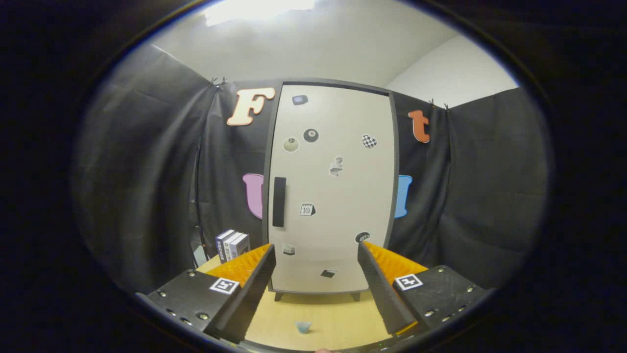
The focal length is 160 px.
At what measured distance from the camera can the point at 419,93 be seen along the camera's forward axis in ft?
4.045

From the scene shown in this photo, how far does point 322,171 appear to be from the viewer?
16.47 inches

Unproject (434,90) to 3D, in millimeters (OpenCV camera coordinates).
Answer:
(1158, -1039, 988)

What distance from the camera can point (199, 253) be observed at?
78.6 cm

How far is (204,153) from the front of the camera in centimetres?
81.6

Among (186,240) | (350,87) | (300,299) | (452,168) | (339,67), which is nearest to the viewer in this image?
(350,87)

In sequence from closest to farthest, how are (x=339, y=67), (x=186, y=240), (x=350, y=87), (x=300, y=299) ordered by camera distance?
(x=350, y=87) < (x=300, y=299) < (x=186, y=240) < (x=339, y=67)

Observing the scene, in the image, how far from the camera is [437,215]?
91.3 cm

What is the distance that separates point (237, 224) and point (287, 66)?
7.818ft

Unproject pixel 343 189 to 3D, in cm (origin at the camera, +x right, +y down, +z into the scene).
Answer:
(7.0, 2.2, 42.0)

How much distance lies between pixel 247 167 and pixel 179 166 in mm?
462

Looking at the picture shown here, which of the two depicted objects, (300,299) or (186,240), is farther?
(186,240)

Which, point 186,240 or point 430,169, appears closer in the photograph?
point 186,240

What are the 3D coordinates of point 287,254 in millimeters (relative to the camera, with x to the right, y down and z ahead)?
(-87, 238, 420)

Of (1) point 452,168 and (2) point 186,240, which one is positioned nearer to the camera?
(2) point 186,240

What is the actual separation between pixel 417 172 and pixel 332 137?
0.806m

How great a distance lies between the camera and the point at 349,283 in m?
0.425

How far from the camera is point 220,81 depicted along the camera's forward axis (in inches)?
31.28

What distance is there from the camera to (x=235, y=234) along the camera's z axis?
66.0cm

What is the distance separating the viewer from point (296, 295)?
0.523 meters

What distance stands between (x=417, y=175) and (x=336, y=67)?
208.2 cm

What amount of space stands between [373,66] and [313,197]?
2.451 metres

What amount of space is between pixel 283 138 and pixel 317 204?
225 mm
